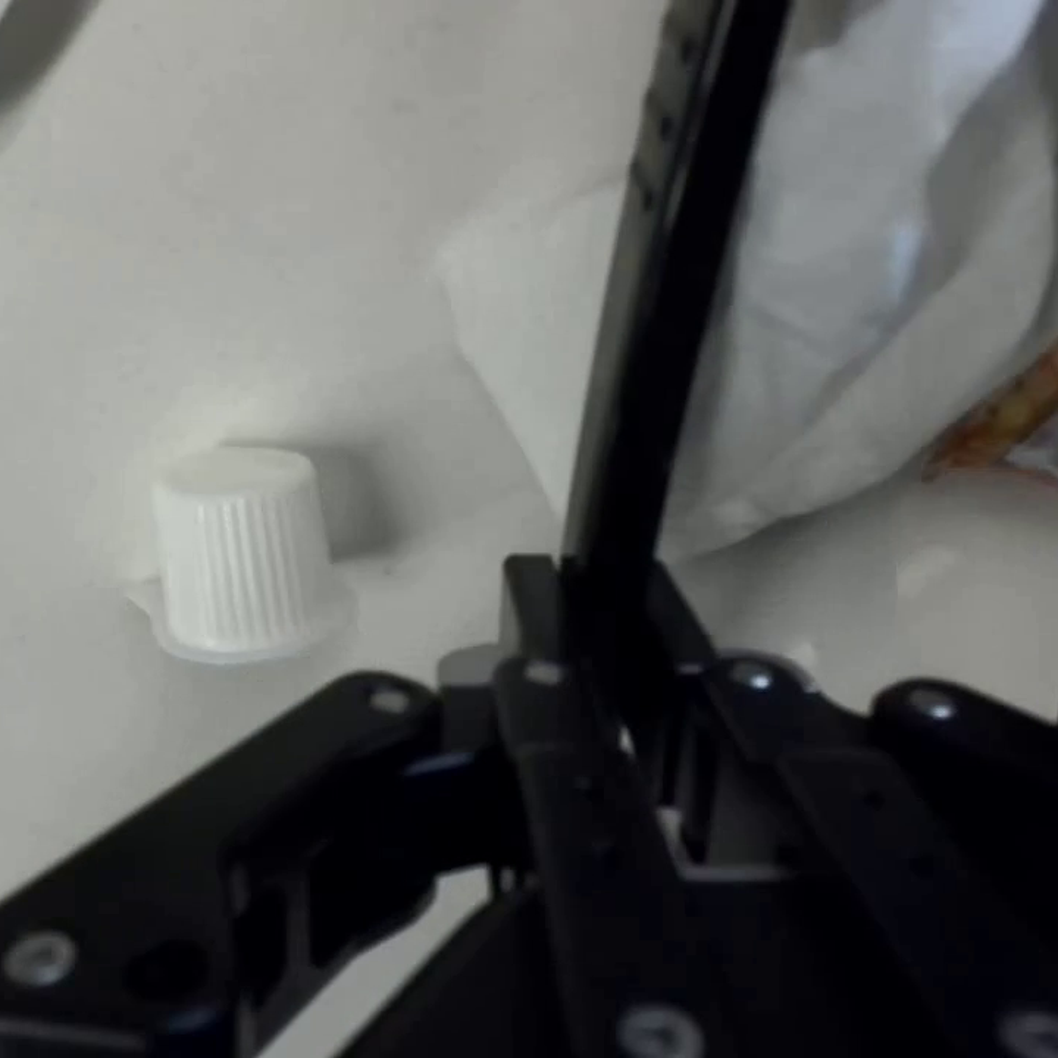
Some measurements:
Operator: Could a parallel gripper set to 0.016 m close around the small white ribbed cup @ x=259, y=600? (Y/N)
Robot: N
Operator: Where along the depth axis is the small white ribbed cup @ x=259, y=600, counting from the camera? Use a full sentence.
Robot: Looking through the camera, the small white ribbed cup @ x=259, y=600 is about 176 mm away.
